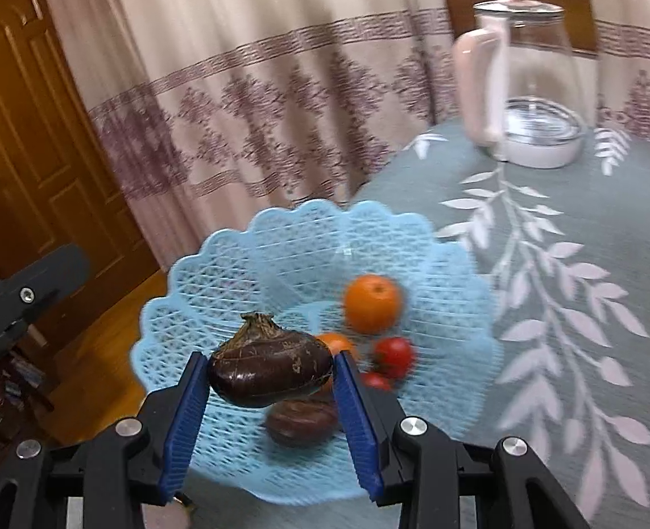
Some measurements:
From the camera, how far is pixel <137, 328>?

141.1 centimetres

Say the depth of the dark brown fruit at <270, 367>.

10.5 centimetres

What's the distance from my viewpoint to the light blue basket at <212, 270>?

25.6 centimetres

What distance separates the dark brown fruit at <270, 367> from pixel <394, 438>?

4.6 centimetres

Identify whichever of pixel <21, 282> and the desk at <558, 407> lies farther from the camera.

the desk at <558, 407>

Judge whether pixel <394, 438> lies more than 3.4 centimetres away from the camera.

yes

